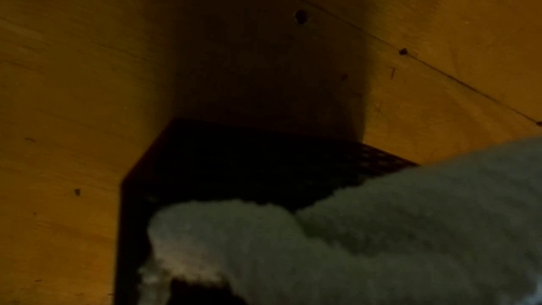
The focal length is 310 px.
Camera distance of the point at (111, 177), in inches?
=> Roughly 7.8 in.
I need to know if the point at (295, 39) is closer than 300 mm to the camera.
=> Yes.
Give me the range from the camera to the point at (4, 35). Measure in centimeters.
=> Close to 16.8 cm.
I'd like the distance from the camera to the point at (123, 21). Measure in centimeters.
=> I'd say 17.9 cm.
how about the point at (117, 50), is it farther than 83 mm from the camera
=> Yes.
